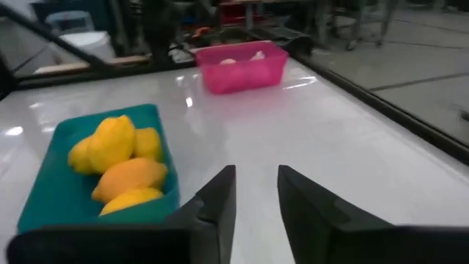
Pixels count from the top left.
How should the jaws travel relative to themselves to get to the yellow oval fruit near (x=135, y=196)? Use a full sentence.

From the current fingertip position, the yellow oval fruit near (x=135, y=196) is reached by moving 0.106 metres left, 0.080 metres down and 0.094 metres forward.

